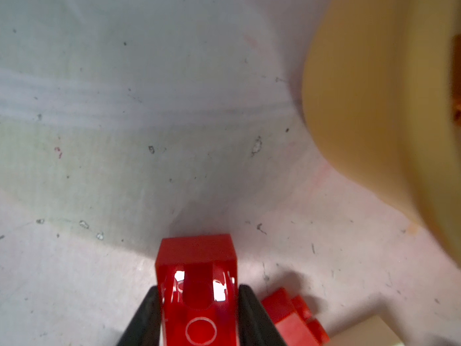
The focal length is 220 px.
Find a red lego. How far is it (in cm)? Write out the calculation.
Position in the image: (197, 262)
Endpoints: (160, 293), (237, 290)
Size in pixels = sqrt((237 - 160)**2 + (293 - 290)**2) = 77 px
Real size ~ 3.0 cm
Distance = focal length * real size / size in pixels = 220 * 3.0 / 77 = 8.6 cm
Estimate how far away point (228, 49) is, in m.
0.090
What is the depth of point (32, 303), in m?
0.113
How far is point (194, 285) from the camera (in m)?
0.084
